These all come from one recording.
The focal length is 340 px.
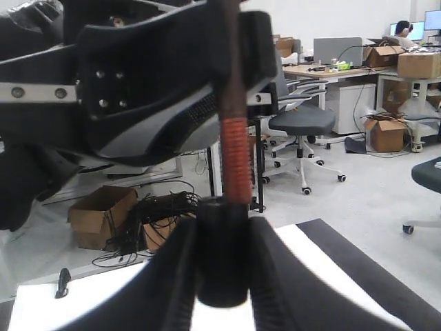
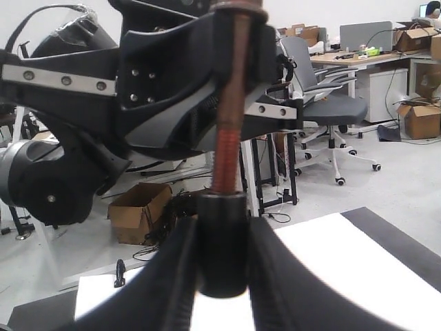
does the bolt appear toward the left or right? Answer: left
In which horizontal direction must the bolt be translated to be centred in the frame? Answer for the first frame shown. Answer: right
